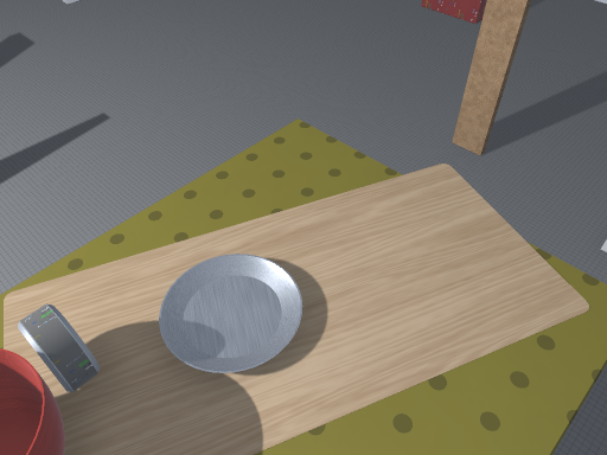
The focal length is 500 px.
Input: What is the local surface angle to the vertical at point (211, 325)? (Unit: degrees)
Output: 90 degrees
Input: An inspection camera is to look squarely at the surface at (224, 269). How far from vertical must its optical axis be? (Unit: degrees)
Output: 28 degrees
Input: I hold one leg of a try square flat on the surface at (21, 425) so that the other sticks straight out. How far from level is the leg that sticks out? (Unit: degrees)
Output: 90 degrees
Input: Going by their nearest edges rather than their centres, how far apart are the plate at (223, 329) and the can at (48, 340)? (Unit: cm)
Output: 6.5 cm
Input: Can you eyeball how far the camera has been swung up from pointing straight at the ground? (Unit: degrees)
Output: 44 degrees
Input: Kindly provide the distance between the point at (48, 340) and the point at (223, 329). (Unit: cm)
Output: 17.1 cm
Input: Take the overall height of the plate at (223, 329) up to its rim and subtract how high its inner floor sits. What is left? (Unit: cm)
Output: 1.2 cm
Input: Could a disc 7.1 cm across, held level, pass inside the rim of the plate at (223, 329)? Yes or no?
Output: Yes
